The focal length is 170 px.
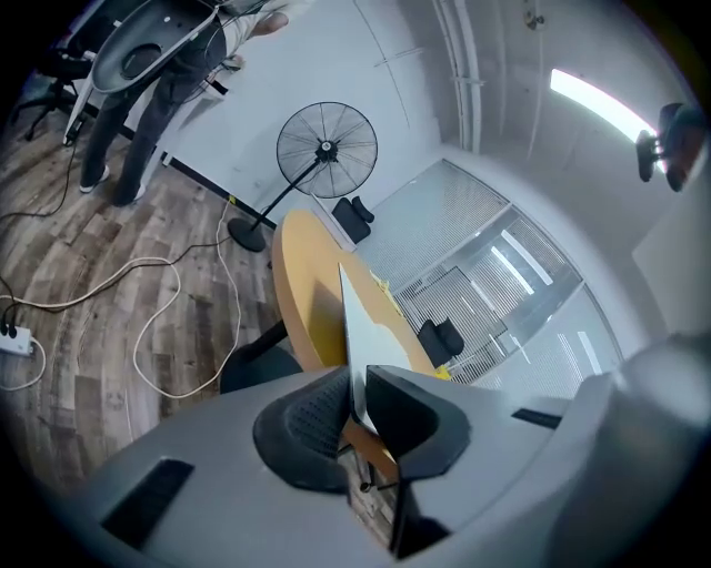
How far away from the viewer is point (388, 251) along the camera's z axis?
1778 mm

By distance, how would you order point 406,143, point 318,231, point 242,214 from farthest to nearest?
1. point 406,143
2. point 242,214
3. point 318,231

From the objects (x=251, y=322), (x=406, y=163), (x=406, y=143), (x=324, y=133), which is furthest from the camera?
(x=406, y=163)

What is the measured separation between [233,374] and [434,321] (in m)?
1.516

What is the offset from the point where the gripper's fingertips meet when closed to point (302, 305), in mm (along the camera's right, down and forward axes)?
(-65, -28, 64)

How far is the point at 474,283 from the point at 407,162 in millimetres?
1690

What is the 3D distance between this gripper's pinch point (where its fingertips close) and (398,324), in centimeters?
59.1

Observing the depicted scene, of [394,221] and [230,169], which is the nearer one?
[230,169]

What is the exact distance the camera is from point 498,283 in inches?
49.28

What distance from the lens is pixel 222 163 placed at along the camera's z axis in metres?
1.086

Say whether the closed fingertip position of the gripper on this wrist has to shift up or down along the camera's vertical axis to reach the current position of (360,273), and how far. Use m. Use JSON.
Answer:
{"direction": "up", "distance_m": 0.087}

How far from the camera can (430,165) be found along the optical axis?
184.2cm

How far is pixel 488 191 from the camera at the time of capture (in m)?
1.439

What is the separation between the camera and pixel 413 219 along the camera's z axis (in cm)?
175.4

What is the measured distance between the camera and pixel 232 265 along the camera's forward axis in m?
1.018

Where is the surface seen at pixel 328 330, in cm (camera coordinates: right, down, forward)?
(-3.1, 5.4, 18.4)

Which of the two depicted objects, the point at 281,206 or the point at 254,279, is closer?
the point at 254,279

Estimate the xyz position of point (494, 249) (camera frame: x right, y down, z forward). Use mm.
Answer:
(1336, -320, 1327)

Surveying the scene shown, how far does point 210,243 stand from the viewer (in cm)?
93.4

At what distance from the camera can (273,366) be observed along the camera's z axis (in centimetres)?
78.2

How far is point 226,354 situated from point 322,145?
1.484 meters

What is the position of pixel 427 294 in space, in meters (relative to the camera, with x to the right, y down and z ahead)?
(0.677, 0.118, 1.521)

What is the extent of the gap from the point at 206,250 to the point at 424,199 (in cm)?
213.6

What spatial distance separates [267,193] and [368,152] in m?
1.095

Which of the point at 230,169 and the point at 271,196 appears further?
the point at 271,196

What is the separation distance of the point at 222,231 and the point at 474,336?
2.280 m

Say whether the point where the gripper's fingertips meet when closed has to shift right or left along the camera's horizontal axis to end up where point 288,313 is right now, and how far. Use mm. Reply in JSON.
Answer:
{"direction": "left", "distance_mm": 79}
